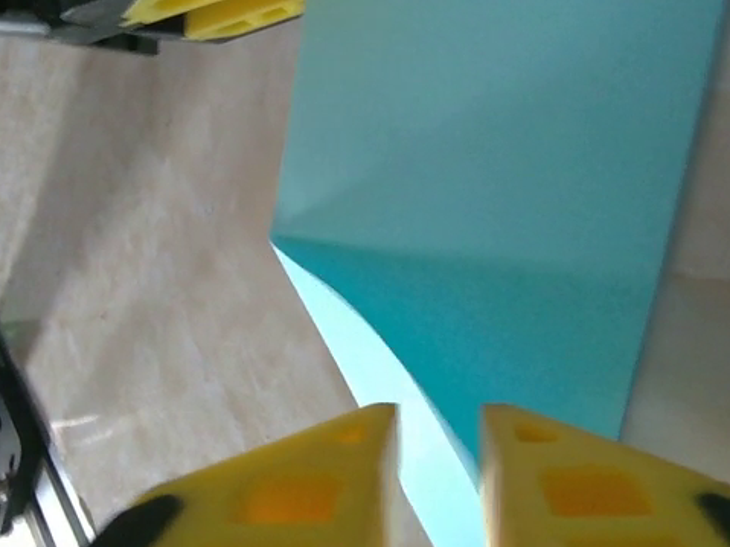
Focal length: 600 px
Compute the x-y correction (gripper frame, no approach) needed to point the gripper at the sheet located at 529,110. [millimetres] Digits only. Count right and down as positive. [21, -32]
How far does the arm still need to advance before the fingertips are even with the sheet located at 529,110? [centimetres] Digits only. 7
